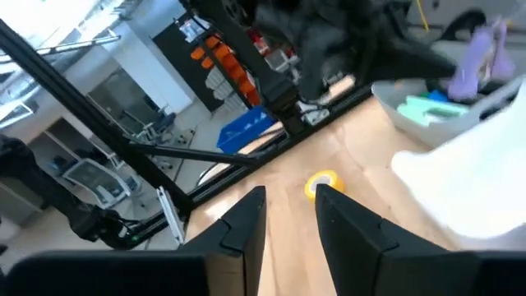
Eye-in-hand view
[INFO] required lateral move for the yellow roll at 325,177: Right.
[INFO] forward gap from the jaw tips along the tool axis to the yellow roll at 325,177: 12.2 inches.
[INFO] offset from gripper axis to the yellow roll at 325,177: Right 3.7 inches and down 5.8 inches.
